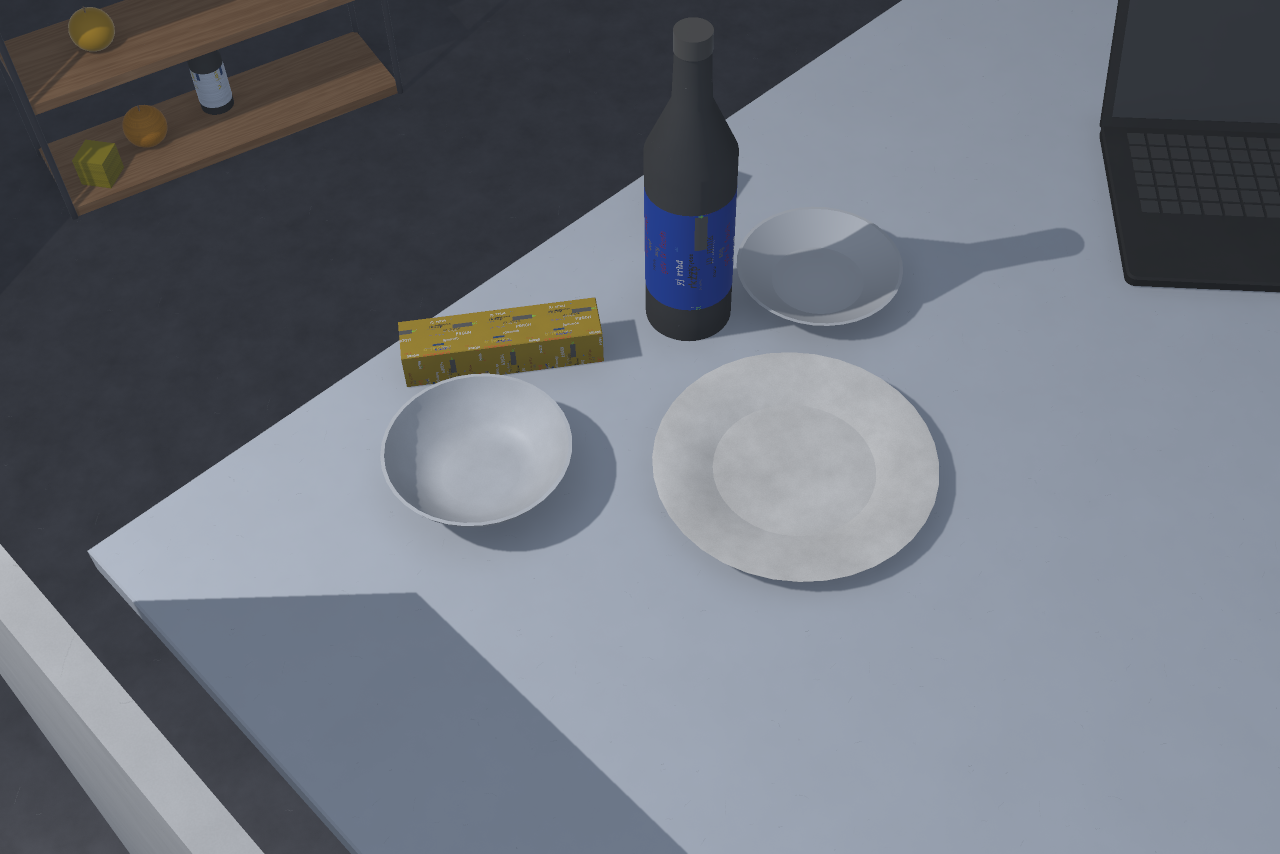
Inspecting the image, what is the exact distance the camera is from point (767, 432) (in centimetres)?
123.1

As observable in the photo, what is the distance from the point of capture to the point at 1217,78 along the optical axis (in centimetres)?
142.4

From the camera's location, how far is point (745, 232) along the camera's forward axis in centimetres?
138.3

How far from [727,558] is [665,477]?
3.59 inches

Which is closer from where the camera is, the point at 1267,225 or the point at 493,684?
the point at 493,684

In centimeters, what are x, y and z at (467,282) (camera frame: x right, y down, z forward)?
(-26.4, -22.1, 226.9)

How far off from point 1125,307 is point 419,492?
642 mm

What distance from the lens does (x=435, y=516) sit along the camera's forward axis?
1.160 m

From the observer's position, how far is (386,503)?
3.925 feet

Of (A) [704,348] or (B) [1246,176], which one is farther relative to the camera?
(B) [1246,176]

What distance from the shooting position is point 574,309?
1274mm

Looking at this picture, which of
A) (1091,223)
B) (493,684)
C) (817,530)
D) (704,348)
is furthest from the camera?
(1091,223)

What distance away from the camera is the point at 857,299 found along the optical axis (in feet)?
4.339

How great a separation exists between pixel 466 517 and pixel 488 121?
4.768 ft

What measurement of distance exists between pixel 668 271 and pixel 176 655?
1.630 feet

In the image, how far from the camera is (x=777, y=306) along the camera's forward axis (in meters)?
1.307

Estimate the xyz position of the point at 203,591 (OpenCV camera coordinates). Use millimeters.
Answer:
(-338, 127, 1147)
